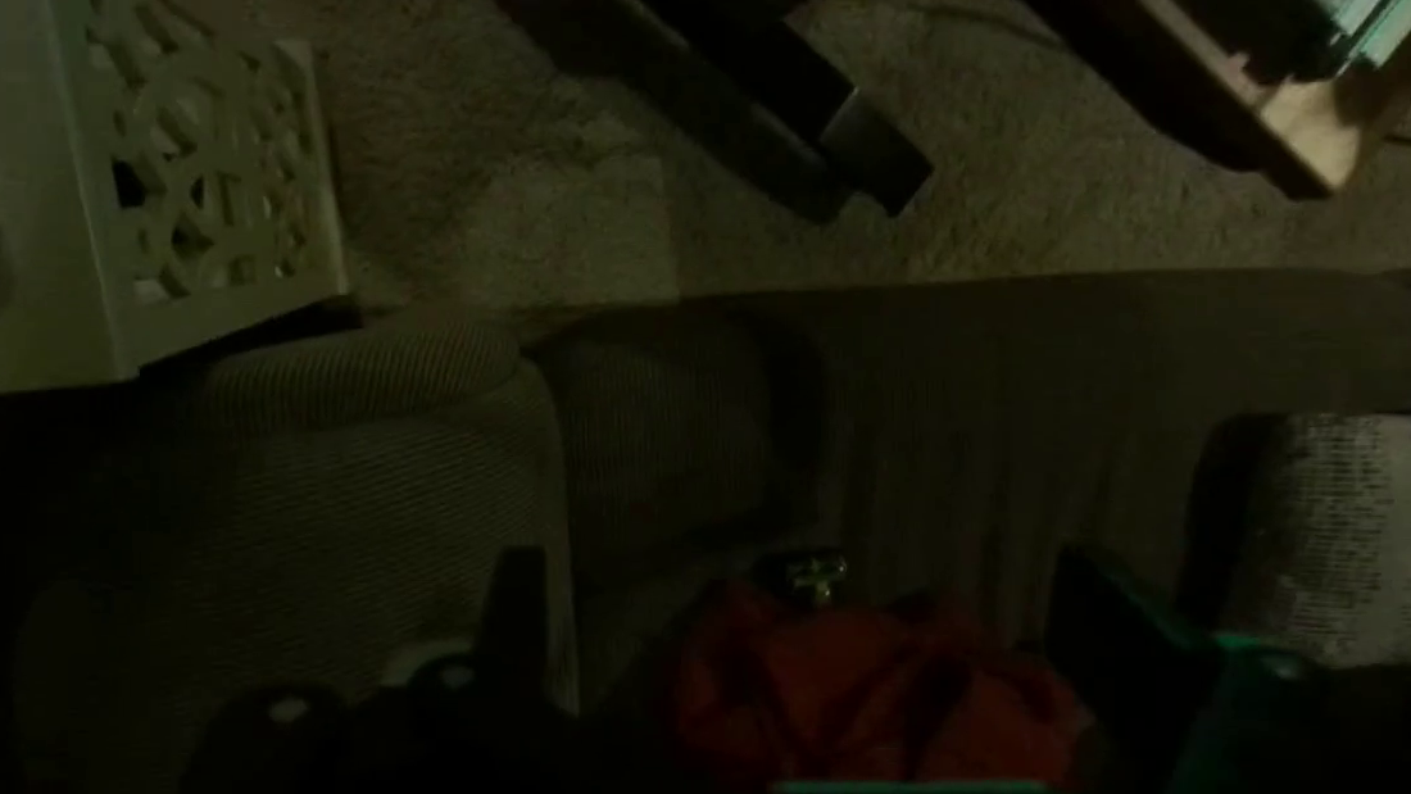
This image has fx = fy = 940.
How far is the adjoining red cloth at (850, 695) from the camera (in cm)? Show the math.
Real span ~ 33.4 cm
Edges: (678, 679), (1076, 717)
Apparent span = sqrt((1076 - 678)**2 + (717 - 679)**2) = 400 px
Depth = focal length * real span / apparent span = 940 * 33.4 / 400 = 78.5 cm
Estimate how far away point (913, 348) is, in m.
0.804
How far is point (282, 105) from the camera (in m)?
0.830
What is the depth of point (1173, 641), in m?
0.127
